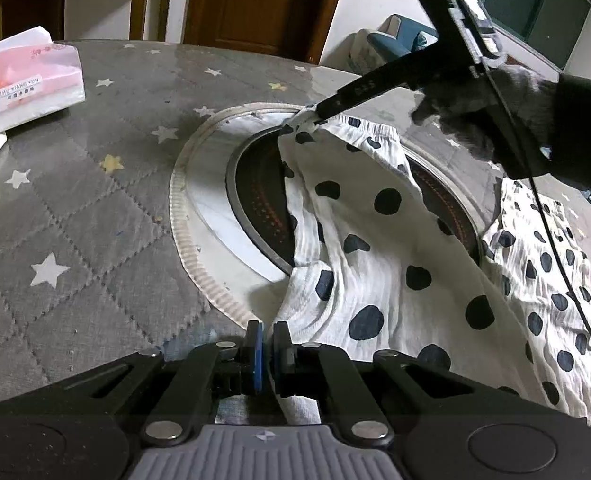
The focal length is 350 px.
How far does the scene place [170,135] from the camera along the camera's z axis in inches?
10.84

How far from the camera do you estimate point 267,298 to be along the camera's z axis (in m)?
0.193

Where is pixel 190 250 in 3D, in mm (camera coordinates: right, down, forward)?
(-61, 6, 200)

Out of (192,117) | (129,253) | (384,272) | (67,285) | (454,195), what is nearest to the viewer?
(67,285)

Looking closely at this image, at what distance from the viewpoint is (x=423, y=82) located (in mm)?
252

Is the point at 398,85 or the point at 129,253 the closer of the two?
the point at 129,253

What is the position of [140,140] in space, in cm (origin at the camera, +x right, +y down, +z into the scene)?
(-12.5, -8.2, 26.1)

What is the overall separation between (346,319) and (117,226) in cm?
14.6

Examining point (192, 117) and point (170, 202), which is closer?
point (170, 202)

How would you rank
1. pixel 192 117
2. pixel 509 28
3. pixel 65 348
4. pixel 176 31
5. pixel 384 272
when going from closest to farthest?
pixel 65 348 → pixel 384 272 → pixel 192 117 → pixel 176 31 → pixel 509 28

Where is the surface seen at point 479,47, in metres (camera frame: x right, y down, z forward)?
(0.137, -0.140, 0.205)

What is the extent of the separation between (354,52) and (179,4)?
1.085 meters

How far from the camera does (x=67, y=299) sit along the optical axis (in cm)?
15.2

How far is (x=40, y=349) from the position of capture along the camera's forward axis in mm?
129

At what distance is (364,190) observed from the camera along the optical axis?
26.2 centimetres

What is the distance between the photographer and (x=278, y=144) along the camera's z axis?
12.28 inches

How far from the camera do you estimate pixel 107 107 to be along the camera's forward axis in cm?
28.7

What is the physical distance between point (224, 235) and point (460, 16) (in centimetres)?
22.7

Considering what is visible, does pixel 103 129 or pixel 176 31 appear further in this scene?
pixel 176 31

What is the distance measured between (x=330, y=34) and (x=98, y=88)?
6.547 ft

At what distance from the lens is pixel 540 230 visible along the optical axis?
0.339 metres

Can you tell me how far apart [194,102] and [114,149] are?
0.376 feet

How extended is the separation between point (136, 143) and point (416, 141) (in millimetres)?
319
